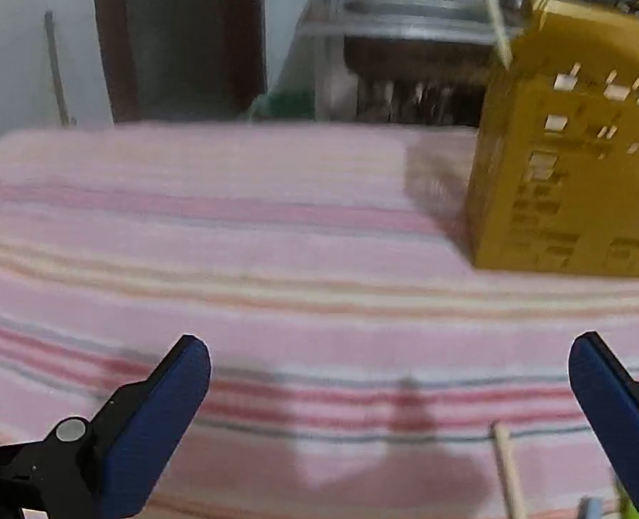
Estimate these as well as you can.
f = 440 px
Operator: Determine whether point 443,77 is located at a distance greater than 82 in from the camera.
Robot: no
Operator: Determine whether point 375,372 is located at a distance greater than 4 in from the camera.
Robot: yes
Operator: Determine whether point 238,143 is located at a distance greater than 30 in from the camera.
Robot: no
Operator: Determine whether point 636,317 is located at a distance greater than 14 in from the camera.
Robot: no
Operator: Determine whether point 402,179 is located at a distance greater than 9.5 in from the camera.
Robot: yes
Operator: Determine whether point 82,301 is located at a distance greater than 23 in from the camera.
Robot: no
